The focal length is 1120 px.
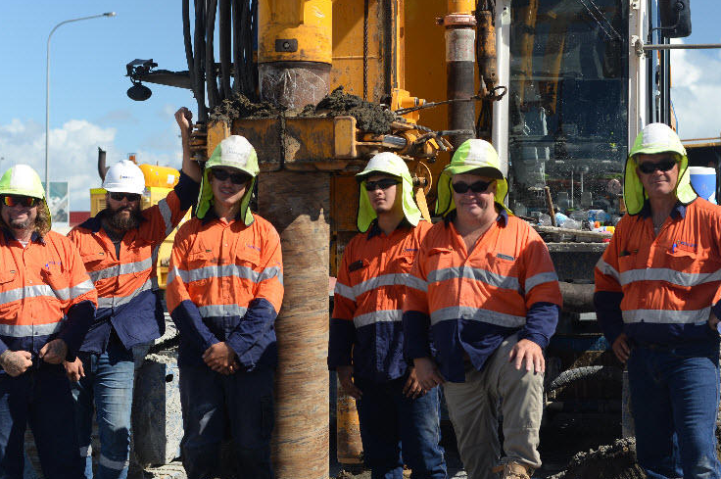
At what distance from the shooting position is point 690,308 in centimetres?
488

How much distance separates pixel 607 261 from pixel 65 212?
39.3 m

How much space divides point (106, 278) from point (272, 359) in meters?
1.32

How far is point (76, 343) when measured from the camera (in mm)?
5966

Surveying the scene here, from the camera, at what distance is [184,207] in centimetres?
637

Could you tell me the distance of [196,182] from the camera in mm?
6299

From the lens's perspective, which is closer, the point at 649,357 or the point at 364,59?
the point at 649,357

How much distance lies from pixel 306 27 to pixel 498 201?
137cm

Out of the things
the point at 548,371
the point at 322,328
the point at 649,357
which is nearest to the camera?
the point at 649,357

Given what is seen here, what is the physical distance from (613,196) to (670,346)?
11.2ft

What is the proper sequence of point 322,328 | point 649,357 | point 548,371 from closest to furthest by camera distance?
point 649,357 < point 322,328 < point 548,371

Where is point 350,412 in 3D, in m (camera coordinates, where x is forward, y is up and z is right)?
(6.63, -1.01, -0.06)

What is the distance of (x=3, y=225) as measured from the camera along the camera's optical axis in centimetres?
603

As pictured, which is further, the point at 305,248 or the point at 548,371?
the point at 548,371

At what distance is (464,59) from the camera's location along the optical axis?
7.04 metres

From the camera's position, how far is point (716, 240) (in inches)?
192

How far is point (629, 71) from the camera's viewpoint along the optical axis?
8.12 metres

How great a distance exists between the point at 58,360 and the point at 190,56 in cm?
203

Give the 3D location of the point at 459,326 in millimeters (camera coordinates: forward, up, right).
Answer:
(5150, -398, 455)

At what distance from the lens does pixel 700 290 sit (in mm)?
4893

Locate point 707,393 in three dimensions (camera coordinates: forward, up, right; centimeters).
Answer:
(485, -66, 150)

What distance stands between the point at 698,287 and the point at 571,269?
2.11 metres

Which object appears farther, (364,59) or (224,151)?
(364,59)
